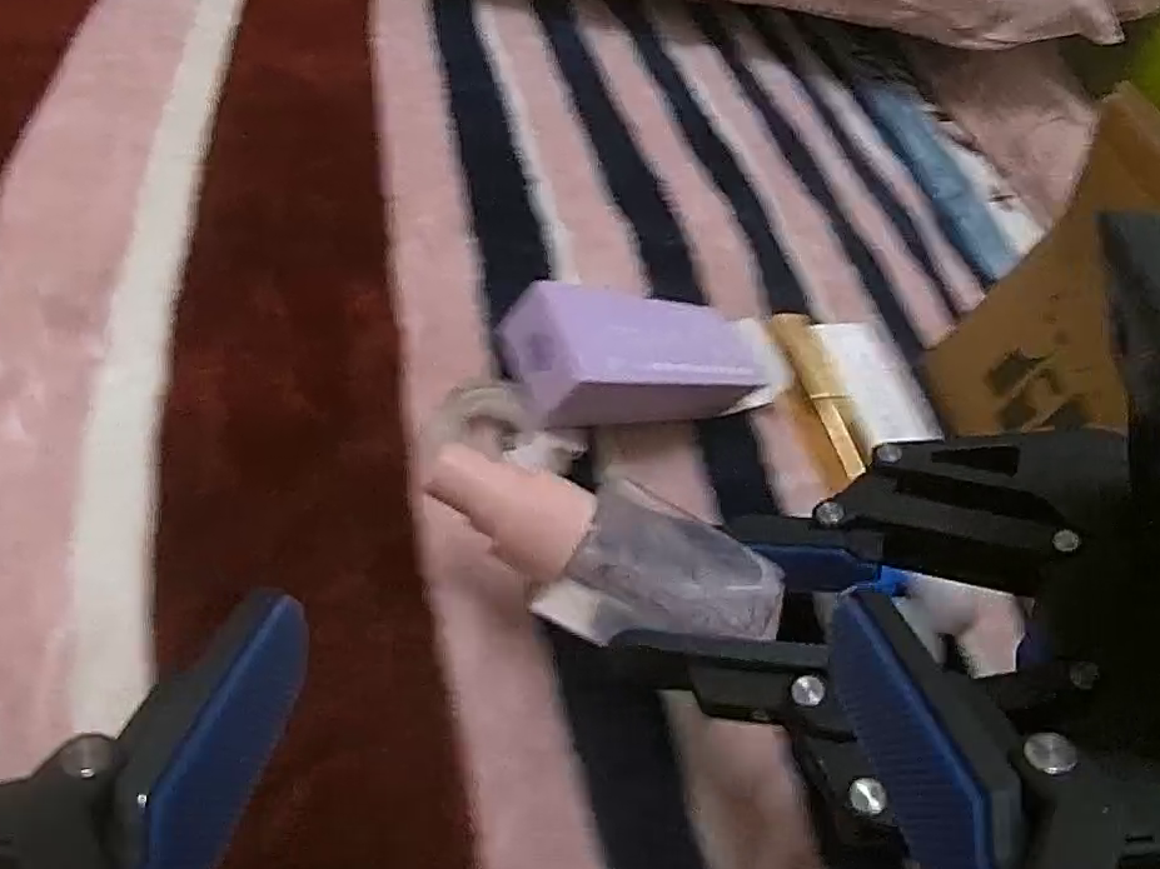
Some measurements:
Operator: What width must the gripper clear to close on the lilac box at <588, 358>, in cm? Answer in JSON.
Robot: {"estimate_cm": 4.1}
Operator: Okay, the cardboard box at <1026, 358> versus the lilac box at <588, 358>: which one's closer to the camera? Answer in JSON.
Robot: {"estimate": "lilac box"}
